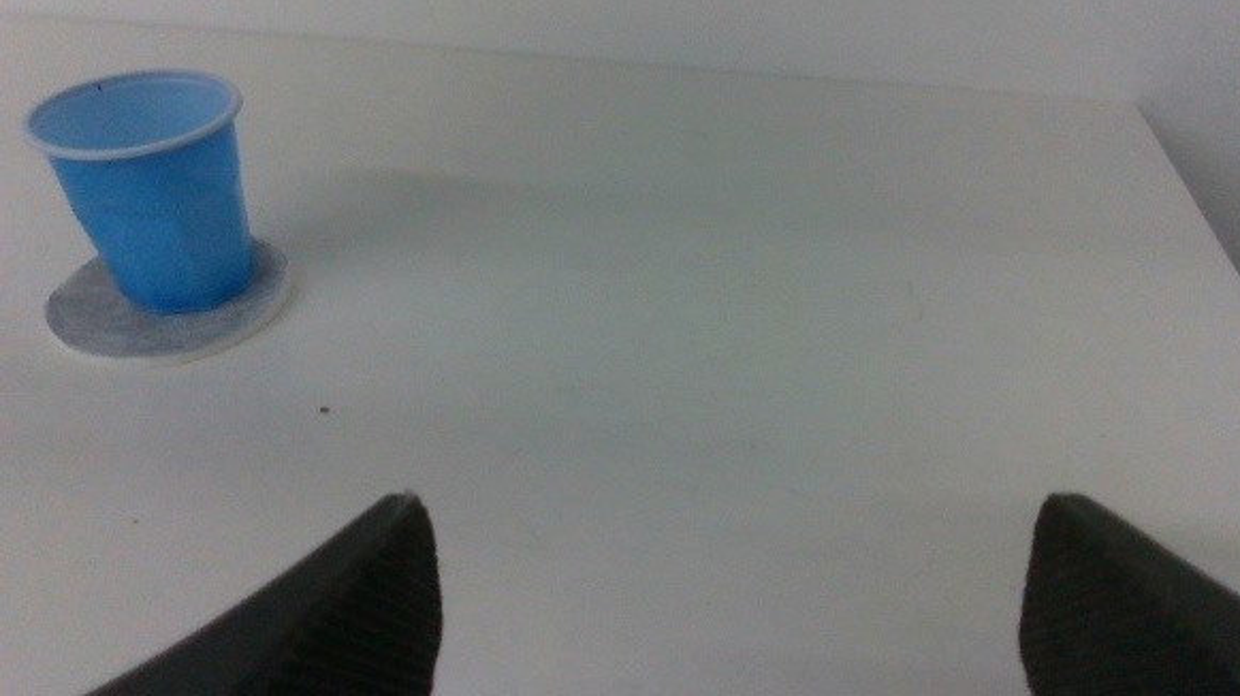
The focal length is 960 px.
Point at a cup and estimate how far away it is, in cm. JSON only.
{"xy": [150, 188], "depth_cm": 33.9}
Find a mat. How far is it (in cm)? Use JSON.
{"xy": [163, 334], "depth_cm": 36.9}
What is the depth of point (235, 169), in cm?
37.5
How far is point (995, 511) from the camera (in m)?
0.317
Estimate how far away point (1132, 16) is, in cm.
56.9
